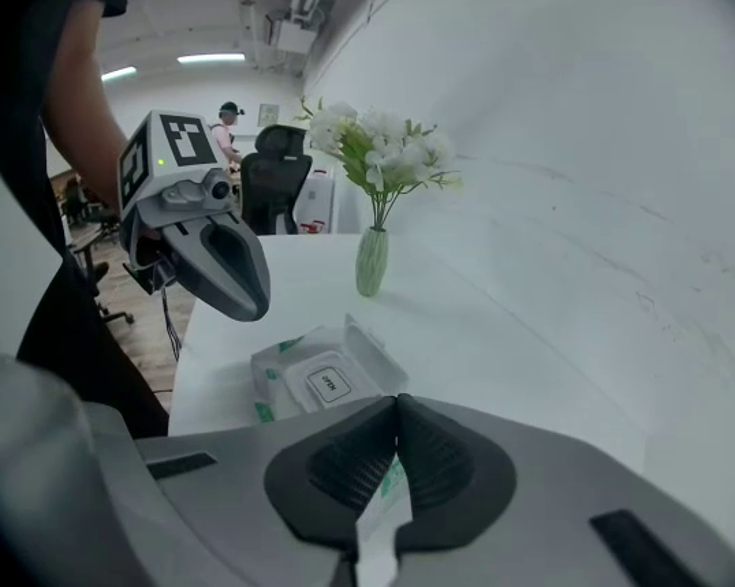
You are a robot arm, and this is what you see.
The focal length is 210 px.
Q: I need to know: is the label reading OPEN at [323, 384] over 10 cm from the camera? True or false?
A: True.
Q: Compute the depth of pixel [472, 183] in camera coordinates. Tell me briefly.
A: Looks like 50 cm.
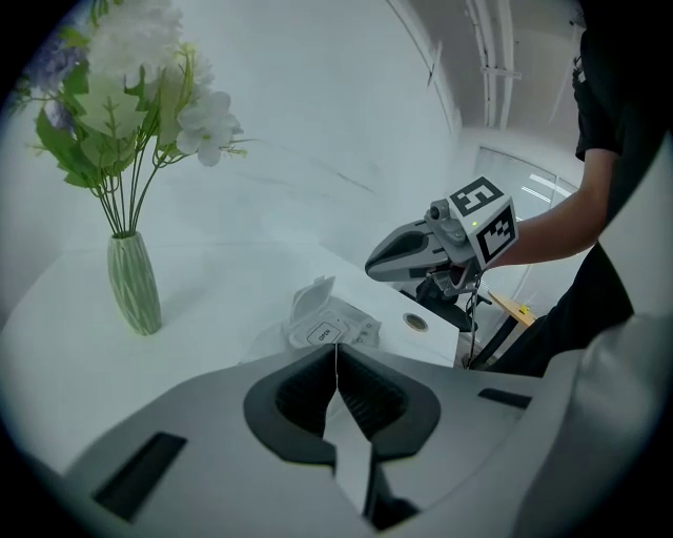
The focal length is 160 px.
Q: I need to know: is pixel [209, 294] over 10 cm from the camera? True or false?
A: True.
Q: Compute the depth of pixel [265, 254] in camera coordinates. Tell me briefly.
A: Looks like 47 cm.
